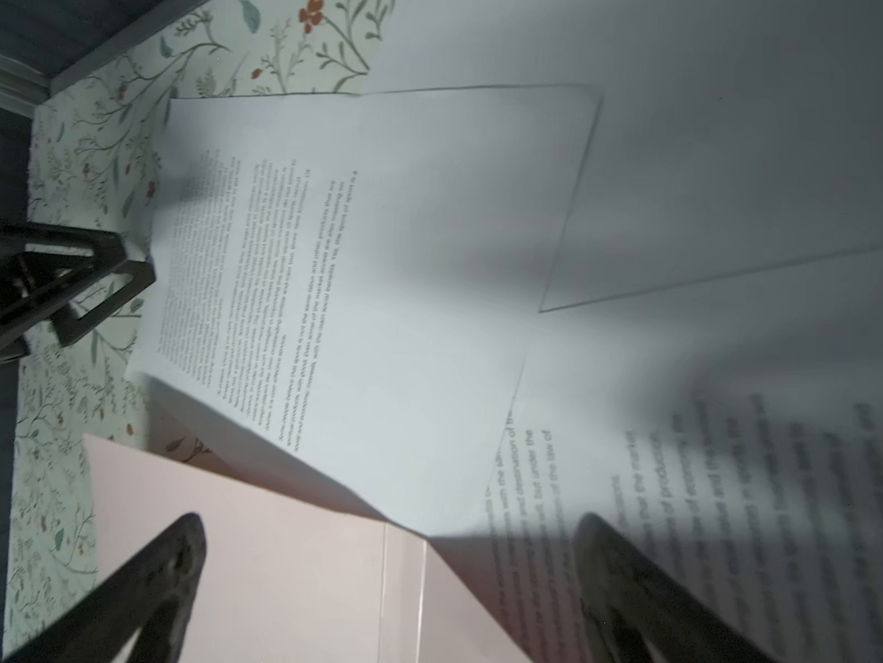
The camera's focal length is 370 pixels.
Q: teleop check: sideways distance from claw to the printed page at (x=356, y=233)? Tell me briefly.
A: Maybe 1.5 cm to the left.
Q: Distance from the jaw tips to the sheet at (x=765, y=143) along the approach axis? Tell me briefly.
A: About 5.2 cm.
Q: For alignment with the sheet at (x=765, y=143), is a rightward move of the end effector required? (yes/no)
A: Yes
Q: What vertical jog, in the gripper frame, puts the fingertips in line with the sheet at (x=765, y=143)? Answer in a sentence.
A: I'd say 8.2 cm up.
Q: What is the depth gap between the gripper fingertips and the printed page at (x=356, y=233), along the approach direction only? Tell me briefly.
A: 12.2 cm forward.
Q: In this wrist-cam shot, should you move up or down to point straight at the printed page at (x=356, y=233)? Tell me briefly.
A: Looks like up.
